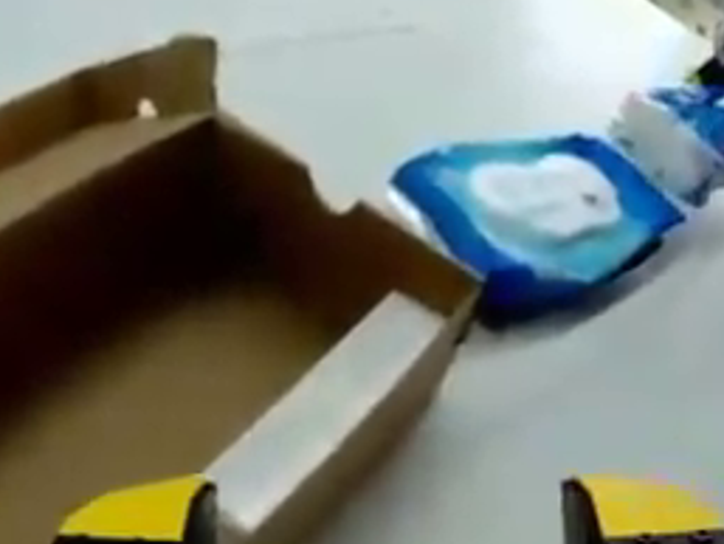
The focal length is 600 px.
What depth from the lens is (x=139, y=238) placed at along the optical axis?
275mm

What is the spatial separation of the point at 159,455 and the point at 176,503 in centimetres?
16.1

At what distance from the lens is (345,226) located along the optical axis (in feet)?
0.838

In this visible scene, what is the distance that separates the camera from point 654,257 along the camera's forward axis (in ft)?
1.234

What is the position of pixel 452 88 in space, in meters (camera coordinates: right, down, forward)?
(0.076, -0.156, 0.489)

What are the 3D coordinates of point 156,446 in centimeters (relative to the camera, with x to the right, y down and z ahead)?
(-9.1, 7.8, 24.7)

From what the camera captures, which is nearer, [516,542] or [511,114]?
[516,542]

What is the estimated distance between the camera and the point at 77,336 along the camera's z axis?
0.272m

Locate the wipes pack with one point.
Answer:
[545, 204]

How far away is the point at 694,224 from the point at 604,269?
0.490 feet

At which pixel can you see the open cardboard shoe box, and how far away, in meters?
(9, 353), 0.239 meters

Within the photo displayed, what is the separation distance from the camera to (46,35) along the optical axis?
481mm

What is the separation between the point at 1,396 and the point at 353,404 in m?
0.173

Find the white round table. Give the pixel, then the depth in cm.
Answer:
[319,1], 58.0 cm

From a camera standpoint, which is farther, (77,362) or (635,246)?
(635,246)

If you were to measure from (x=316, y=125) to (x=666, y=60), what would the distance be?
1.523 ft

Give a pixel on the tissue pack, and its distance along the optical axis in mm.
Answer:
[691, 128], 353 mm

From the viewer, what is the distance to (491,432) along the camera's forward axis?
0.913 ft

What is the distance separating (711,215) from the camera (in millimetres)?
418

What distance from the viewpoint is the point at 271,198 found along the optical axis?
0.276 metres

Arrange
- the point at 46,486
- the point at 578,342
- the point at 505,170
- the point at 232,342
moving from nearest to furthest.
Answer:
the point at 46,486, the point at 232,342, the point at 578,342, the point at 505,170
